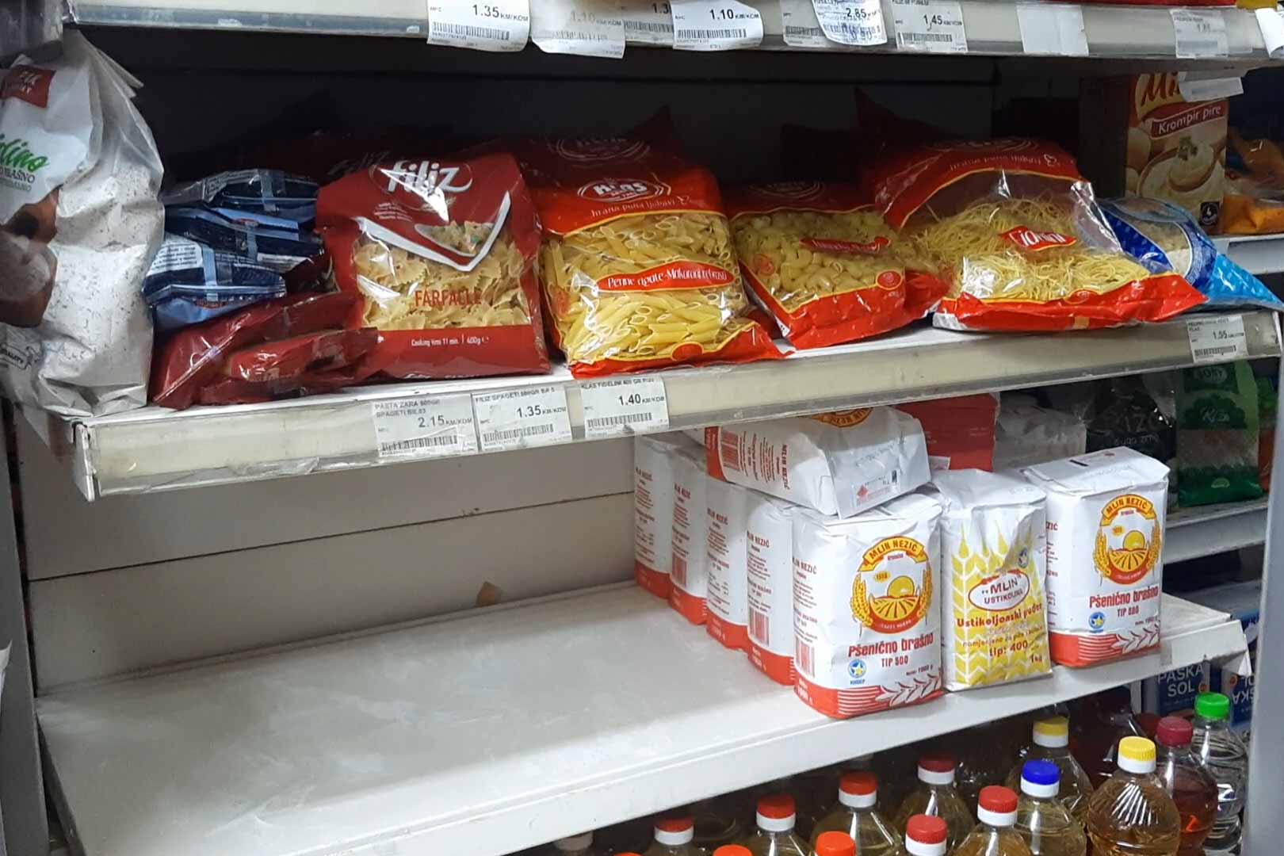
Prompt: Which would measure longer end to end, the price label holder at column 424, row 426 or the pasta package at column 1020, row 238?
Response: The pasta package

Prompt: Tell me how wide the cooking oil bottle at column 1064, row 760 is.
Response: 0.07 metres

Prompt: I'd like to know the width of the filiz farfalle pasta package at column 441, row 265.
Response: 0.18 metres

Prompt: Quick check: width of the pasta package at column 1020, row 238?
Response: 0.19 metres

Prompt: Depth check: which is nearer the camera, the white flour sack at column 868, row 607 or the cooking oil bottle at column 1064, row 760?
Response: The white flour sack

